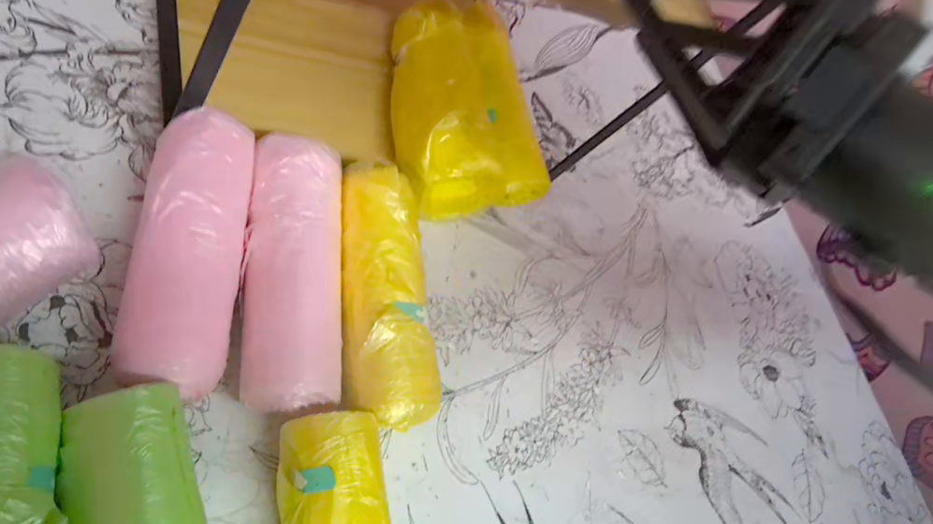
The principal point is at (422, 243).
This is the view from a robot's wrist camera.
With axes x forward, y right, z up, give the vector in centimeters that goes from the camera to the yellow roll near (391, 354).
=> (33.2, -0.3, -5.6)
